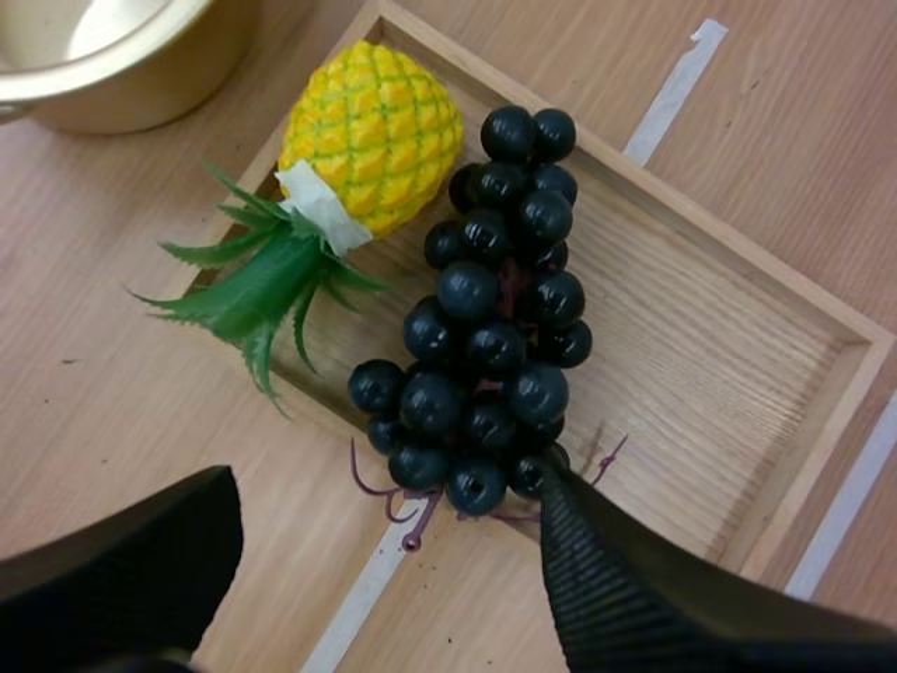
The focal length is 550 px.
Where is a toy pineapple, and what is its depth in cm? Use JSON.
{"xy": [372, 133], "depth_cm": 17.4}
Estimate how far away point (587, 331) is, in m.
0.204
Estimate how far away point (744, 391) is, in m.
0.234
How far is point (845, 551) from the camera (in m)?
0.240
